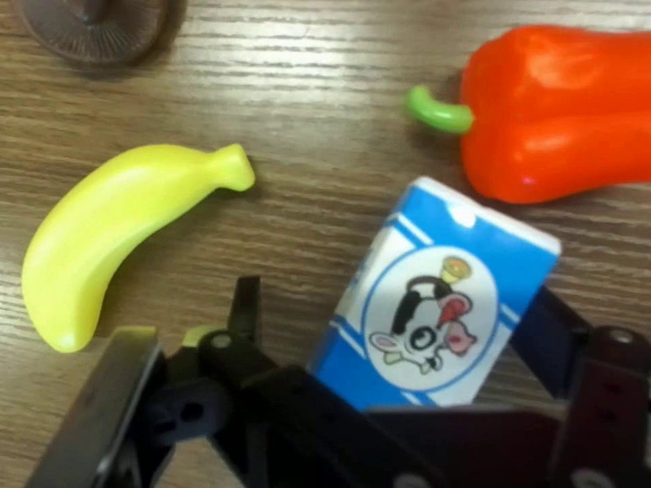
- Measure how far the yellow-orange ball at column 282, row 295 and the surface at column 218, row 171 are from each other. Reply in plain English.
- This photo doesn't show any yellow-orange ball.
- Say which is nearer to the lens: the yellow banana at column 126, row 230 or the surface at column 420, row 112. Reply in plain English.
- The surface at column 420, row 112.
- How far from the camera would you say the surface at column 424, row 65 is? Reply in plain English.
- Maybe 171 millimeters.
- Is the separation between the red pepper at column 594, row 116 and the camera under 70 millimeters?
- no
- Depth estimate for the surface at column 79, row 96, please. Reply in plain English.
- Maybe 185 millimeters.
